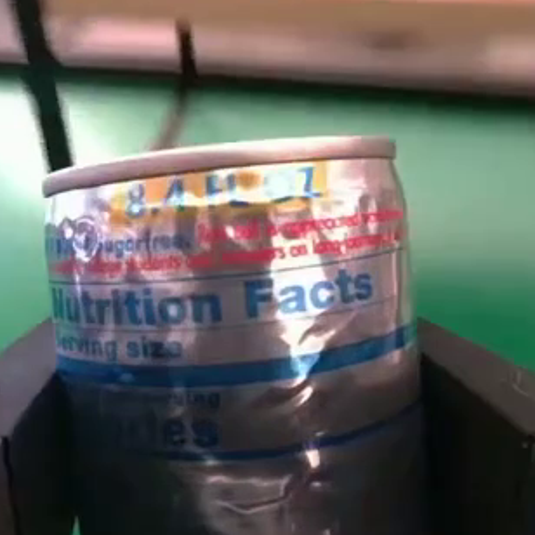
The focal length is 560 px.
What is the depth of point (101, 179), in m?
0.068
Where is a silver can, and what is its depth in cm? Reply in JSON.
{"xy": [226, 329], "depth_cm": 6.3}
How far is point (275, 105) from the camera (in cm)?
37.9
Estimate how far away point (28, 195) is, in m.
0.326
